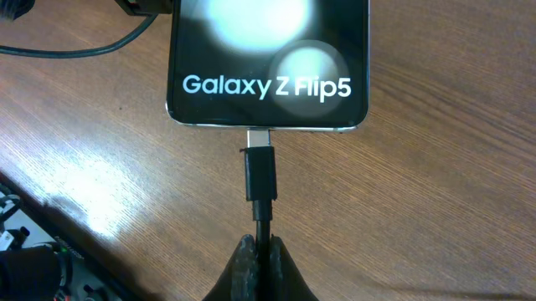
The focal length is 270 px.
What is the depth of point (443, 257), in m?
0.256
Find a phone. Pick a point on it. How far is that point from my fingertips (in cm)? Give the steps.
Where the fingertips would meet: pixel (265, 249), depth ≈ 9.5 cm
Phone: pixel (269, 55), depth ≈ 8.7 cm
Ahead = object depth - fingertip depth = 8.7 - 9.5 = -0.8 cm
Right of the fingertips ≈ 0.1 cm
Down from the fingertips ≈ -6.5 cm
Distance = √(ahead² + right² + down²) = √((-0.8)² + 0.1² + (-6.5)²) = 6.5 cm
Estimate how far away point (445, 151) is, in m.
0.277
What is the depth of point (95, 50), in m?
0.384
